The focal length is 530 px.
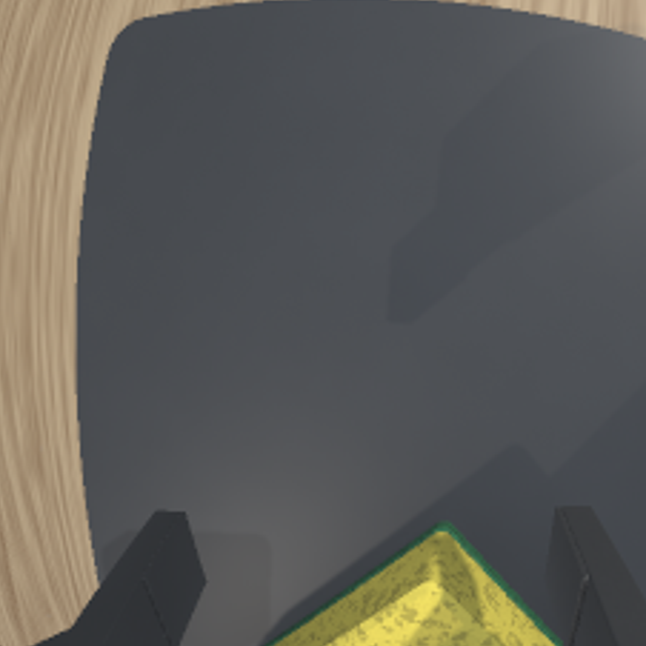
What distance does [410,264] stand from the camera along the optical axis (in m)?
0.142

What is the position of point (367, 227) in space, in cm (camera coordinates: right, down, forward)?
(1.1, -2.6, 14.5)

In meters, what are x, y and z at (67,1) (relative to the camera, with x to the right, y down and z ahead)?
(-0.106, -0.133, 0.174)

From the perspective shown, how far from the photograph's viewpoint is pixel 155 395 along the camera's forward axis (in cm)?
17.2

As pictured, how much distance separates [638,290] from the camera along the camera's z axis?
12.3cm

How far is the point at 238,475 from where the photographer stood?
0.166 meters

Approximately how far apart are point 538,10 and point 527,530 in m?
0.152

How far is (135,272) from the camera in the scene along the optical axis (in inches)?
6.69

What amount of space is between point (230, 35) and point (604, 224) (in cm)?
12.4

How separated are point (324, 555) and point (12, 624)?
0.689 feet

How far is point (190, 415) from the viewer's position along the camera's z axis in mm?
169

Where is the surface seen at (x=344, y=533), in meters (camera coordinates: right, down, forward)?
(0.006, 0.065, 0.156)

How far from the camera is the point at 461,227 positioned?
0.137m

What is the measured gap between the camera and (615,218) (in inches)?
4.85

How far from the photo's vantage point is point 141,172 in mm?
166
